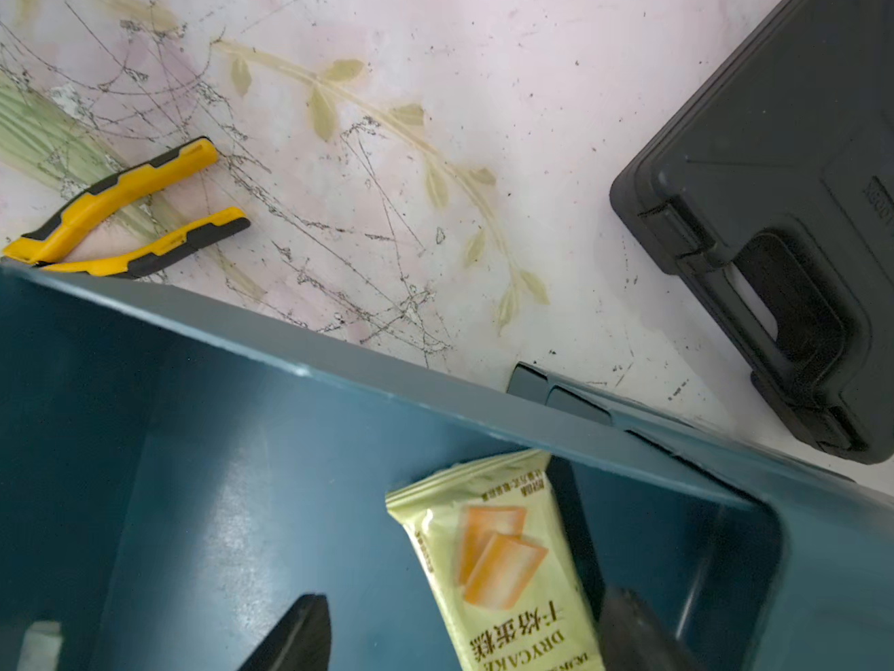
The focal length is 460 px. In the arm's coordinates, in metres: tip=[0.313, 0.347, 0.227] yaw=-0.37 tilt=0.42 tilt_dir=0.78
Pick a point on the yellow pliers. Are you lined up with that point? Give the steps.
Yellow pliers: at (40, 247)
Going straight down, the gripper lands at: (439, 526)
Offset right in the image ≈ -0.200 m
Offset up in the image ≈ 0.091 m
Image right, in the arm's axes = (cos(yaw), sin(yaw)) = (cos(-0.37), sin(-0.37)) = (0.932, -0.362)
Image up, in the arm's axes = (-sin(yaw), cos(yaw)) = (0.362, 0.932)
Move = offset right × image right + offset up × image up = -0.200 × (0.932, -0.362) + 0.091 × (0.362, 0.932) = (-0.153, 0.157) m
Goal = tip + move = (0.313, 0.347) + (-0.153, 0.157) = (0.160, 0.504) m
Length of the move = √((-0.153)² + 0.157²) = 0.219 m
Lined up (within 0.02 m)? 0.219 ≥ 0.02, so no
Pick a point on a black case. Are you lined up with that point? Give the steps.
Black case: at (837, 170)
Going straight down, the gripper lands at: (439, 526)
Offset right in the image ≈ 0.232 m
Offset up in the image ≈ 0.136 m
Image right, in the arm's axes = (cos(yaw), sin(yaw)) = (cos(-0.37), sin(-0.37)) = (0.932, -0.362)
Image up, in the arm's axes = (-sin(yaw), cos(yaw)) = (0.362, 0.932)
Move = offset right × image right + offset up × image up = 0.232 × (0.932, -0.362) + 0.136 × (0.362, 0.932) = (0.265, 0.043) m
Goal = tip + move = (0.313, 0.347) + (0.265, 0.043) = (0.578, 0.390) m
Length of the move = √(0.265² + 0.043²) = 0.268 m
Lined up (within 0.02 m)? 0.268 ≥ 0.02, so no
